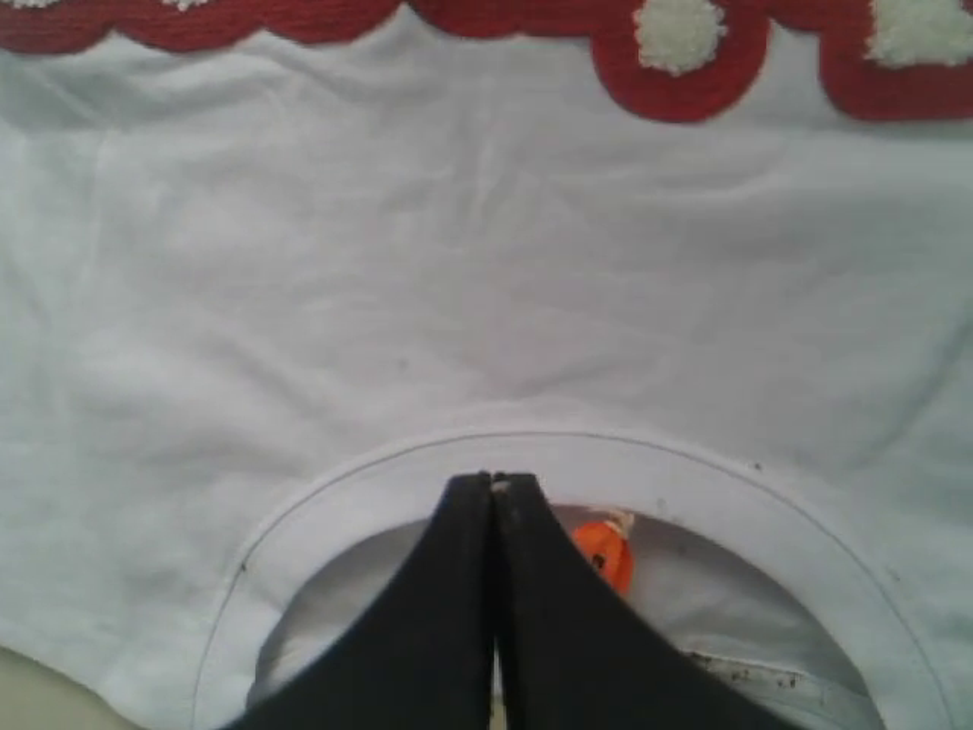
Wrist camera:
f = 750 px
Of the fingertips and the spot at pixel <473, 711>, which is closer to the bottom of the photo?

The spot at pixel <473, 711>

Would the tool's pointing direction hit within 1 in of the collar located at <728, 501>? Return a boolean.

False

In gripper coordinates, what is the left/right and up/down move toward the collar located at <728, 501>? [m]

right by 0.058 / down by 0.031

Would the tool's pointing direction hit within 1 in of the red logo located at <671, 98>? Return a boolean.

False

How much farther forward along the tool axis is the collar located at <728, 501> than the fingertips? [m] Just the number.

0.055

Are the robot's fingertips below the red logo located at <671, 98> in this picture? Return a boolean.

True

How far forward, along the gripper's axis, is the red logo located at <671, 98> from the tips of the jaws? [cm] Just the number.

8.2

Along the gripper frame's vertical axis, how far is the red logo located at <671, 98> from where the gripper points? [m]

up by 0.061

